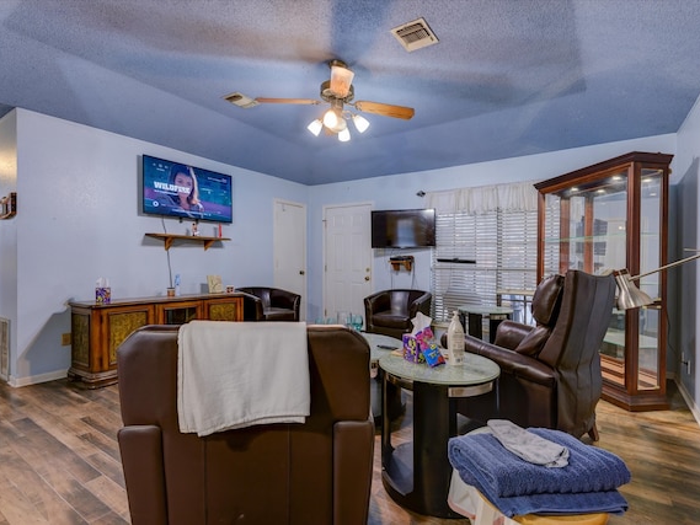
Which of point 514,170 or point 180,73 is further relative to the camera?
point 514,170

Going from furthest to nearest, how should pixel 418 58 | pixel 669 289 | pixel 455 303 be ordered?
pixel 455 303 → pixel 669 289 → pixel 418 58

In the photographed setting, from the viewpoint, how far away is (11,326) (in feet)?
11.4

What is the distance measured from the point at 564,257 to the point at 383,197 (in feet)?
8.99

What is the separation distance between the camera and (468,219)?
4.87 meters

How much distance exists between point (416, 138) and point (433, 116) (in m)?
0.60

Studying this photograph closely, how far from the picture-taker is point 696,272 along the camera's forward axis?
280cm

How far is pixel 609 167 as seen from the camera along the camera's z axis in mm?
3025

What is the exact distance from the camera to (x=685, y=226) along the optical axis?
3100 mm

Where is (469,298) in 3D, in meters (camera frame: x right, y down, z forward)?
(1.61, 0.48, 4.83)

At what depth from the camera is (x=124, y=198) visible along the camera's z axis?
4053 millimetres

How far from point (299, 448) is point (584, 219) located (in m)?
3.58

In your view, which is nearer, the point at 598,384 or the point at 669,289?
the point at 598,384

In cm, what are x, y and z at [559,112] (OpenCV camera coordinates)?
(209, -150, 355)

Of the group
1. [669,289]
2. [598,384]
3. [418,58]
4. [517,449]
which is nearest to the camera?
[517,449]

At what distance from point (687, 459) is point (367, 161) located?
4.47 meters

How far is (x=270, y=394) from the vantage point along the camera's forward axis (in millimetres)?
1137

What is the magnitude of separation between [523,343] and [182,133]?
4.07 m

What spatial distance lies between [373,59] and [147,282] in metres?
3.40

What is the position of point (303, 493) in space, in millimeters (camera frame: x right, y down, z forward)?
(-156, 782, 1231)

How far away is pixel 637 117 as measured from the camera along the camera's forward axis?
3377 millimetres

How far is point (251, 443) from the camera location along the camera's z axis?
1.20m

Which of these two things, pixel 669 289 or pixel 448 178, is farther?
pixel 448 178
